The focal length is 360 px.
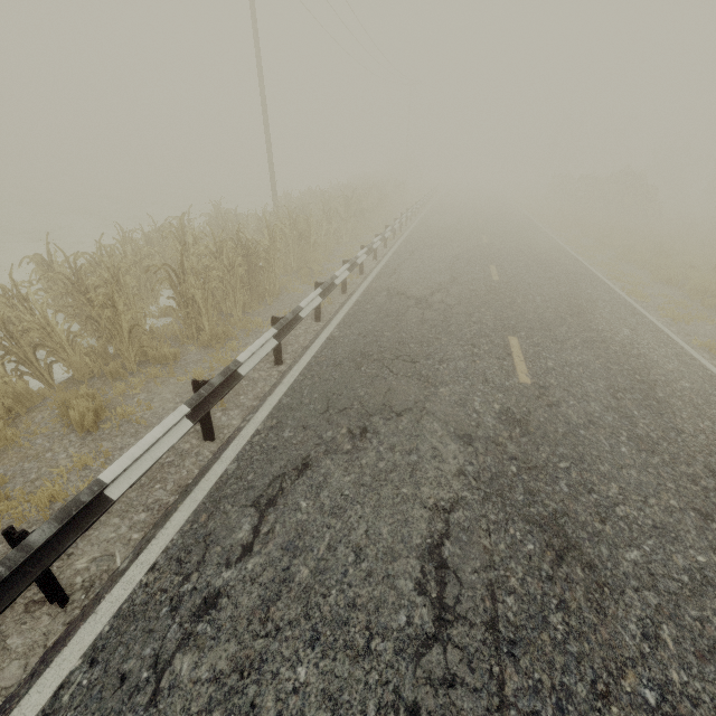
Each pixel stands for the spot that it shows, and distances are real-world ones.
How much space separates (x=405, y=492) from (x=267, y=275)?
672cm

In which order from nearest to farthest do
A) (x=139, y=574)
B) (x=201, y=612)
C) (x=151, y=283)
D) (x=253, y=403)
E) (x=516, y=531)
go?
(x=201, y=612), (x=139, y=574), (x=516, y=531), (x=253, y=403), (x=151, y=283)

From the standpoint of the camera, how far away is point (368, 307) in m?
8.49

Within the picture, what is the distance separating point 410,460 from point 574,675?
2.14 meters

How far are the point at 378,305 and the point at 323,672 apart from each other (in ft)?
23.1

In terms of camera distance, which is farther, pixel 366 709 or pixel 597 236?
pixel 597 236

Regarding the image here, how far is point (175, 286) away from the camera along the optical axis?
6.42m

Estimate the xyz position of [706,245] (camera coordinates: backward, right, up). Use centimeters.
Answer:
(-1717, 1672, 539)

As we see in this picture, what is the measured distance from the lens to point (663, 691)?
93.7 inches

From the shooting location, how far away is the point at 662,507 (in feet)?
12.2

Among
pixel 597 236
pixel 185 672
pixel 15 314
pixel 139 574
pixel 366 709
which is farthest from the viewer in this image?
pixel 597 236

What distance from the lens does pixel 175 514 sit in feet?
11.5

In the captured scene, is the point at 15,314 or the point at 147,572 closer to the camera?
the point at 147,572

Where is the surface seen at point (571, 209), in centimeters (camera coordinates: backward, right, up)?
(-2703, 1609, 1119)

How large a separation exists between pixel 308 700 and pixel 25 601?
2488 mm

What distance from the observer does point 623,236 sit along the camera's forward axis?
63.6 feet

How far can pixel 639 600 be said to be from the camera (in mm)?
2885

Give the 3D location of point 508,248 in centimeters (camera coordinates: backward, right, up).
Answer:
(-1472, 619, 448)

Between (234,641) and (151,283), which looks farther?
(151,283)

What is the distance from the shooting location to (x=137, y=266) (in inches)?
329

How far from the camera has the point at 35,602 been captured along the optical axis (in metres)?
2.91

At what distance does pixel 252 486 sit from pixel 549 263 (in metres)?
13.2
